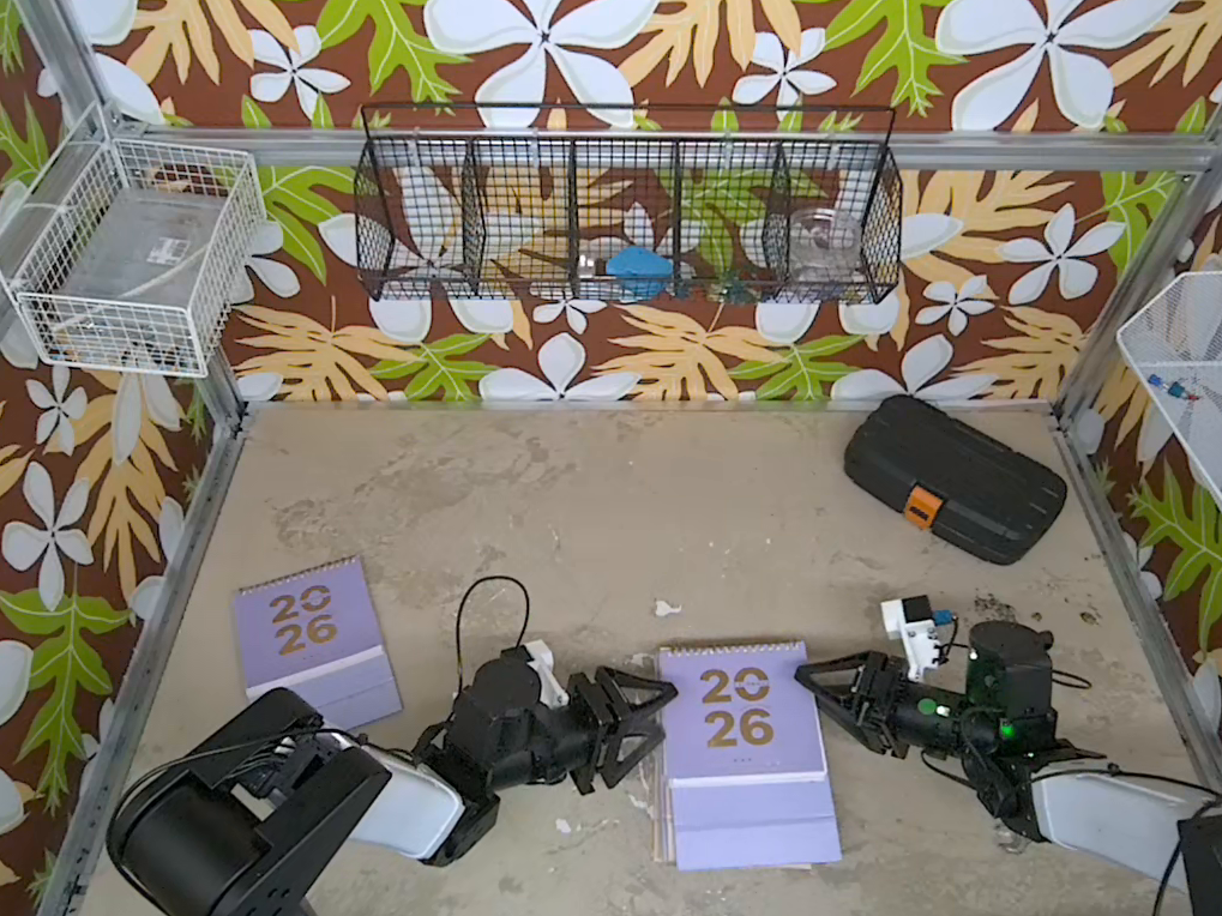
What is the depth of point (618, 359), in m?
1.218
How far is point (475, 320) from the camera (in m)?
1.165
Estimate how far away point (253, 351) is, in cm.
120.9
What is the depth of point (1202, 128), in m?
0.955
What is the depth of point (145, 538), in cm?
106.6
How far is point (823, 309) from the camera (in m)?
1.144
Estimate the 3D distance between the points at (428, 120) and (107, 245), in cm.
35.0
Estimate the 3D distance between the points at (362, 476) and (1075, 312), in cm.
96.0
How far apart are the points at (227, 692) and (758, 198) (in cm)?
80.4
